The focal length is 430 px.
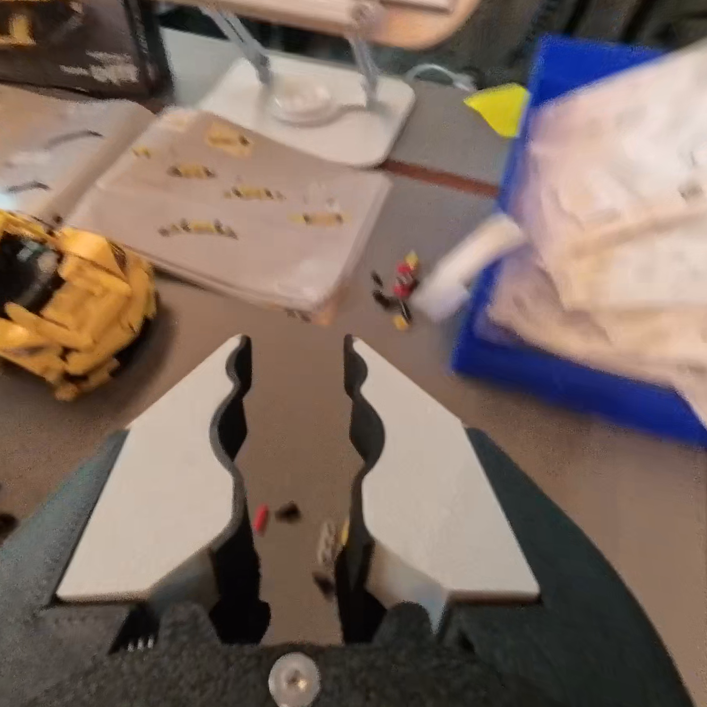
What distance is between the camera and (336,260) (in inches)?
15.34

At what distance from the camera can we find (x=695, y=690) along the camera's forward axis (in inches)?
9.48

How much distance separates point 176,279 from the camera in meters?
0.366

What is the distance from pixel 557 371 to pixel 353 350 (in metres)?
0.202

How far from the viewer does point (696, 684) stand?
0.242 meters

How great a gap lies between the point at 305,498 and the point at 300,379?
9.1 cm

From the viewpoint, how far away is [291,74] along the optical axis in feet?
1.772

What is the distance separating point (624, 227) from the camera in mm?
303

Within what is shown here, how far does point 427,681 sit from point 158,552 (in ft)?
0.140

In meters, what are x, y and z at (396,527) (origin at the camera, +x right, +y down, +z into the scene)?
(0.007, 0.030, 0.072)

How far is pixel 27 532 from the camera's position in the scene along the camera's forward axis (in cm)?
6.3

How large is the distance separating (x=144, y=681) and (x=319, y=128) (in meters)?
0.527

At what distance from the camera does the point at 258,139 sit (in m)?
0.453

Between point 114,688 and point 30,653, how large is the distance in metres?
0.016

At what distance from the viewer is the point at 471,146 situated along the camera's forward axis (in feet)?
1.616

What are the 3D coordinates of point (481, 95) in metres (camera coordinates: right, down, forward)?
(0.141, -0.295, 0.544)

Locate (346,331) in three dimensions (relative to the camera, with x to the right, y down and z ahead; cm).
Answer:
(-1.0, -1.6, 35.0)
